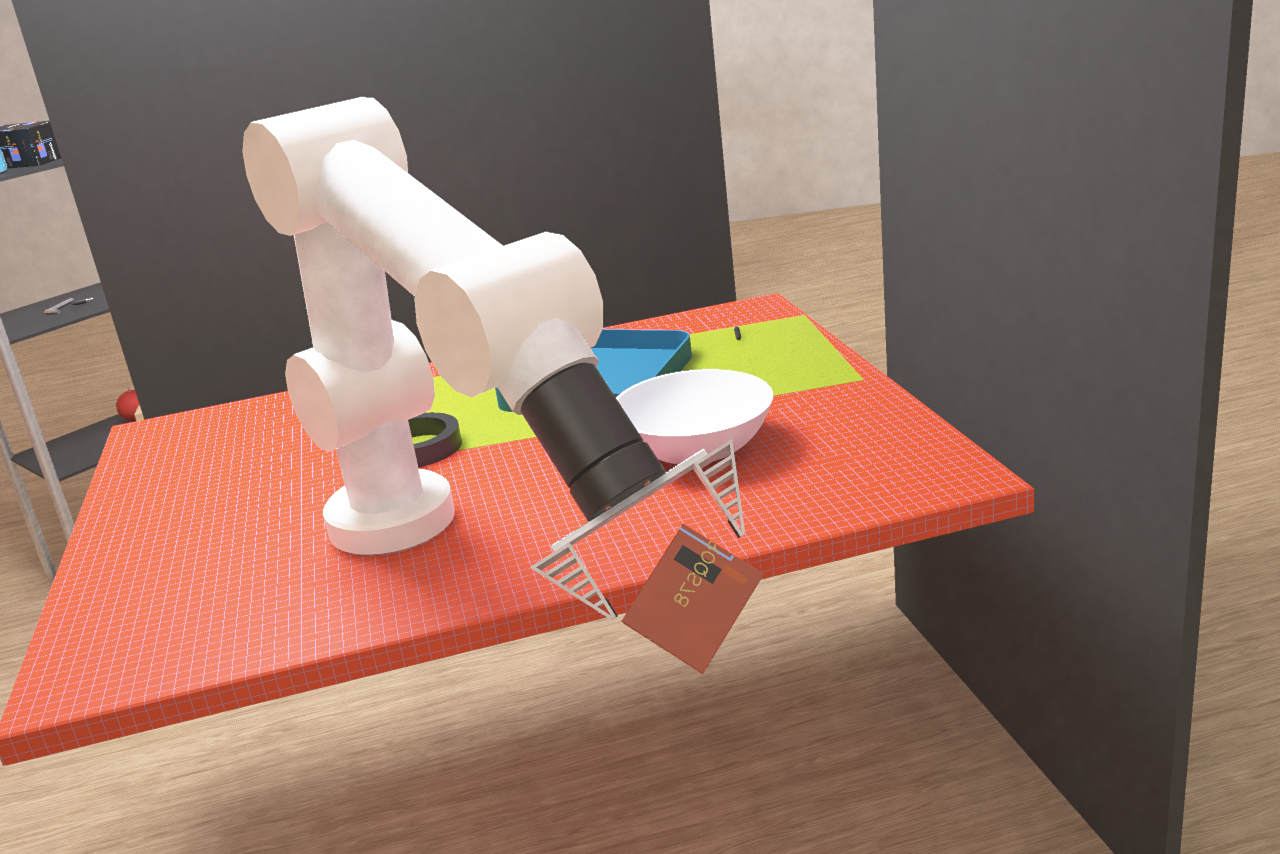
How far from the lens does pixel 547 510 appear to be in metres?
1.244

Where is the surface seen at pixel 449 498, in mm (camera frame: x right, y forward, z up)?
(-196, 1238, -74)

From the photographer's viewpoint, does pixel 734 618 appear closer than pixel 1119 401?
Yes

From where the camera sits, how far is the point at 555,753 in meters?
1.830

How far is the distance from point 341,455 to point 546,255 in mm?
392

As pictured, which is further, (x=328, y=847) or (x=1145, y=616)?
(x=328, y=847)

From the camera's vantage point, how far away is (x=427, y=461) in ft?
4.521

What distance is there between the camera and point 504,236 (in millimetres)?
1909

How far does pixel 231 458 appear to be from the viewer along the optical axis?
1.468 metres

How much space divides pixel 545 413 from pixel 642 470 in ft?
0.276

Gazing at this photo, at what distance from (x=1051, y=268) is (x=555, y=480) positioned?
24.24 inches

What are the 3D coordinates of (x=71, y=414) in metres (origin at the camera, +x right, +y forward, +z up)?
(-1.629, 3.444, 0.036)

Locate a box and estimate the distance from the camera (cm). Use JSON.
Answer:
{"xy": [692, 598], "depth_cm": 86.7}

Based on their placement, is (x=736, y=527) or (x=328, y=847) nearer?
(x=736, y=527)

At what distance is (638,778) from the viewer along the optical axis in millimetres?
1756

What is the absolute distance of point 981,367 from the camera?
5.223 ft

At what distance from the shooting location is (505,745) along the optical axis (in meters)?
1.861

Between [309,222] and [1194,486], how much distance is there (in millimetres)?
891
